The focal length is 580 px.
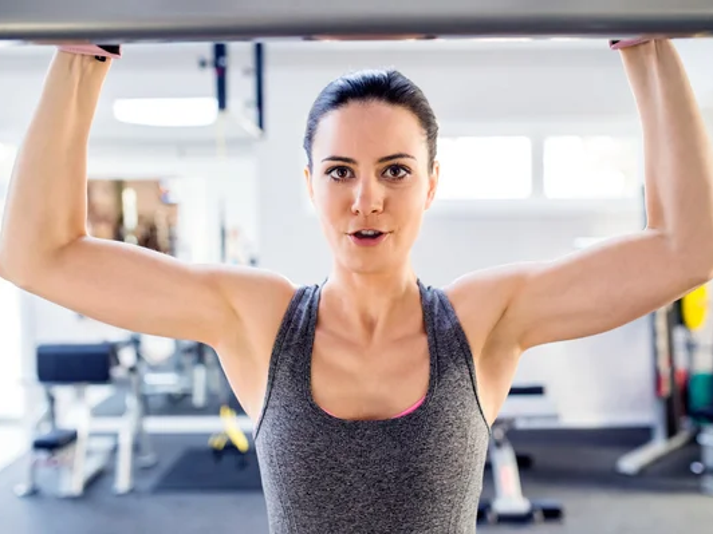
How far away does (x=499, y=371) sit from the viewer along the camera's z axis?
852mm

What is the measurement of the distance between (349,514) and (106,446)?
12.5ft

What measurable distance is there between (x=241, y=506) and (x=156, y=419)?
5.34 feet

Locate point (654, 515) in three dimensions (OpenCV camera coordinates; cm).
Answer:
(158, 132, 306)

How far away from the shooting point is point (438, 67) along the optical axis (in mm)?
4195

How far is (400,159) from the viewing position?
0.75 m

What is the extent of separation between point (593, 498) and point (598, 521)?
284 millimetres

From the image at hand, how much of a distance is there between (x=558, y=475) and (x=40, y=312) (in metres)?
4.11

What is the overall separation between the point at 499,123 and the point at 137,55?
2.62m

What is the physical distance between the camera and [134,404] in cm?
377

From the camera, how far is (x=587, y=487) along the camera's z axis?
342 cm

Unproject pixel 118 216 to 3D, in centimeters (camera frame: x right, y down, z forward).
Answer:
(-205, -44, 510)

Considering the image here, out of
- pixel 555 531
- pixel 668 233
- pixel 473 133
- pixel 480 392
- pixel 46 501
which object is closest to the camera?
pixel 668 233

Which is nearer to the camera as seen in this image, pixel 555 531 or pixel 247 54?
pixel 555 531

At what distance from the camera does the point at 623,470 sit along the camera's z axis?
3621 millimetres

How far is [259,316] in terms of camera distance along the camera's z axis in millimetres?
849

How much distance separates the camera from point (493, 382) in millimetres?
849

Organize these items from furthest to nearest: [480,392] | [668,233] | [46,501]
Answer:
[46,501] → [480,392] → [668,233]

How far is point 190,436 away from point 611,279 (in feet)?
13.8

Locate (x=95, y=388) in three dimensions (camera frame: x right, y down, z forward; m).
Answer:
(-2.26, 1.06, 5.14)

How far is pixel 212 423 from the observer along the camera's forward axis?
453cm

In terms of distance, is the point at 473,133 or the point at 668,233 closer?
the point at 668,233

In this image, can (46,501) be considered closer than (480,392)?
No
